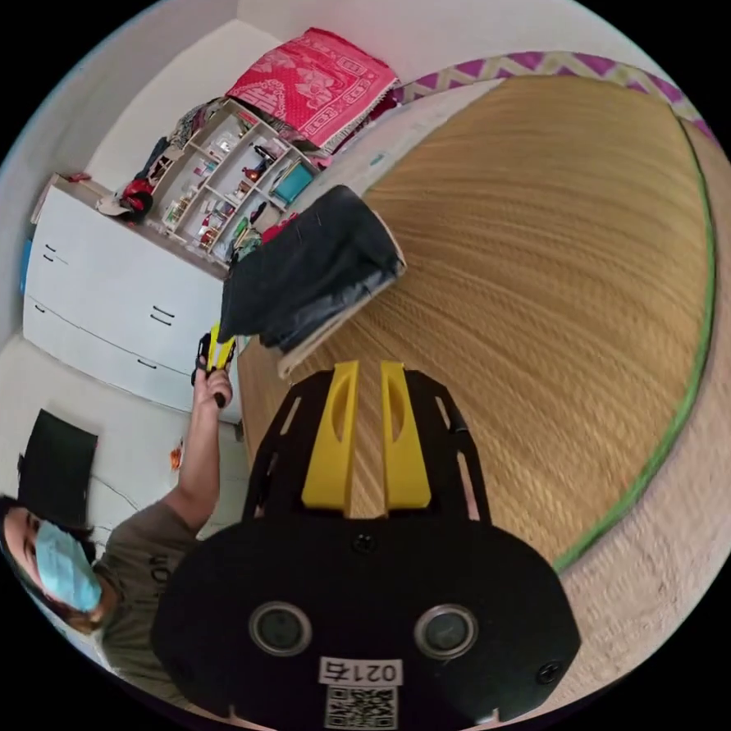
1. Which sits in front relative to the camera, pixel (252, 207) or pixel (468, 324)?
pixel (468, 324)
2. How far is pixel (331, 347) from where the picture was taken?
47.8 centimetres
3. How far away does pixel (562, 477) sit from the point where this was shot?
16.0 centimetres
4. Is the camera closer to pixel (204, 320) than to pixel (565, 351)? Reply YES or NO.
NO
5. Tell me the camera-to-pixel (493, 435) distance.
22.5 centimetres
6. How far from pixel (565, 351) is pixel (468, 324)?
13.2 centimetres
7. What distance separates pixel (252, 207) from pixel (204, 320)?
124.3 centimetres
